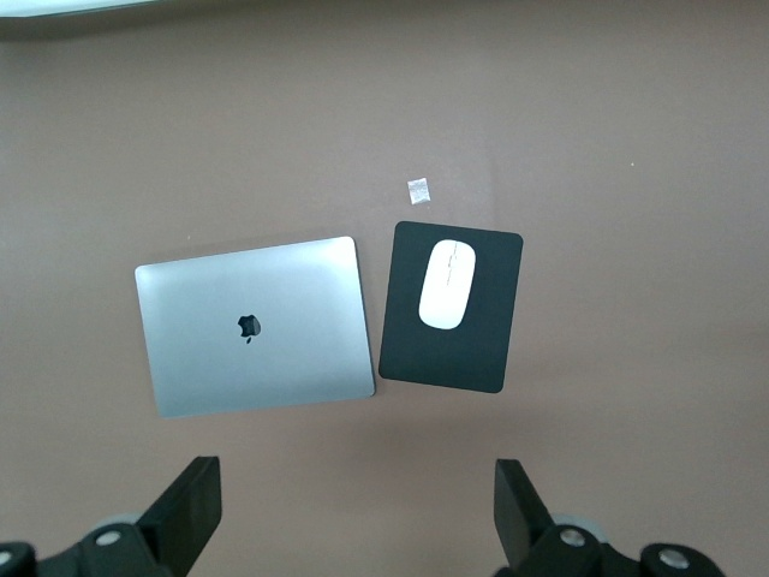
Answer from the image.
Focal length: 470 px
longest side of the mouse seen at [447, 284]: 0.11 meters
Euclidean distance the laptop seen at [255, 325] to the small pale scrap seen at [419, 188]: 0.27 meters
the mouse seen at [447, 284] width: 0.06 meters
